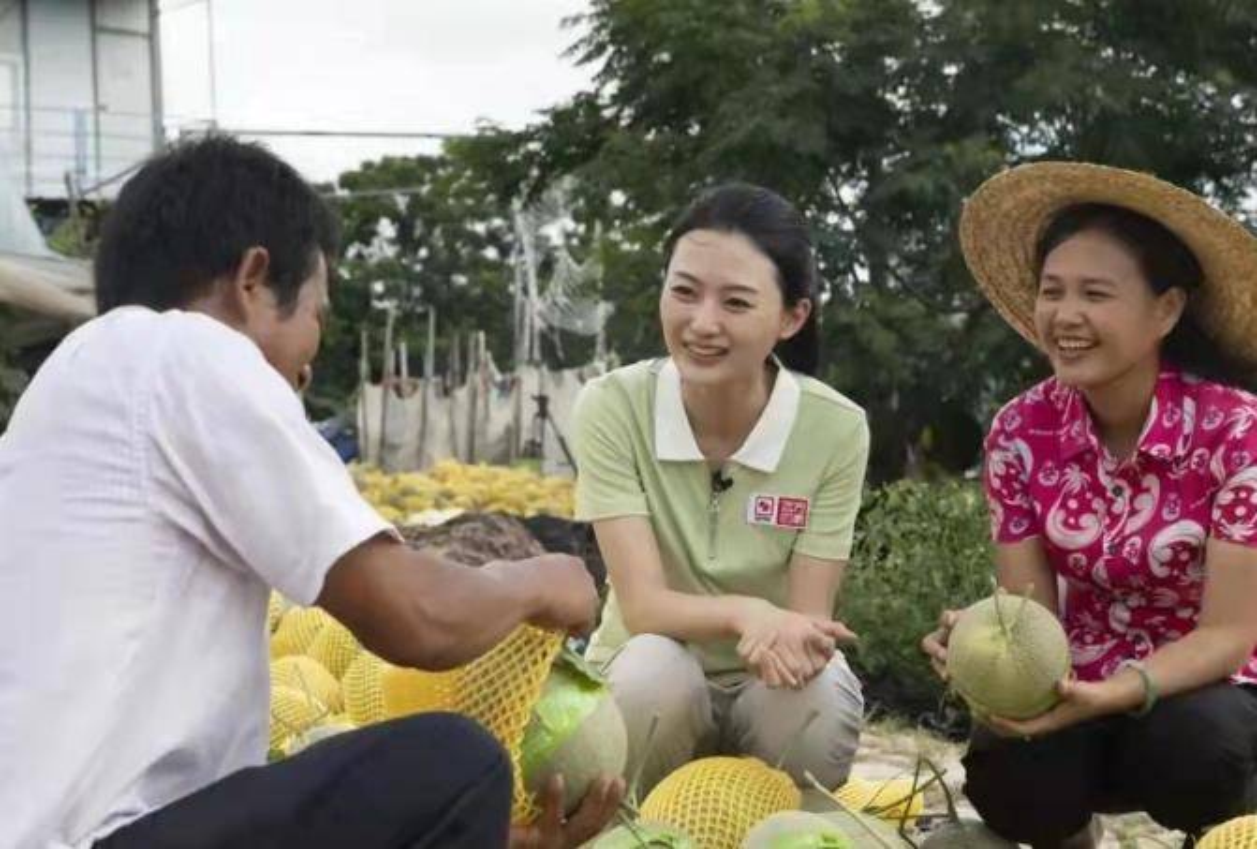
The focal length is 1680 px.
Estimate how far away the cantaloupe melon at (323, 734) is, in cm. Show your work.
Opposite edges: (284, 752), (354, 723)
Physical size ≈ 15.0 cm
Apparent size = sqrt((354 - 284)^2 + (752 - 723)^2) = 76 px
Depth = focal length * physical size / apparent size = 1680 * 15.0 / 76 = 331.6 cm
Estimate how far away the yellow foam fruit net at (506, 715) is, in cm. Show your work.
Opposite edges: (548, 630), (513, 819)
Physical size ≈ 29.0 cm
Apparent size = sqrt((548 - 513)^2 + (819 - 630)^2) = 192 px
Depth = focal length * physical size / apparent size = 1680 * 29.0 / 192 = 253.8 cm
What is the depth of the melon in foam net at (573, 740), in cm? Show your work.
Opposite edges: (570, 651), (570, 811)
Physical size ≈ 24.6 cm
Apparent size = 811 - 651 = 160 px
Depth = focal length * physical size / apparent size = 1680 * 24.6 / 160 = 258.3 cm
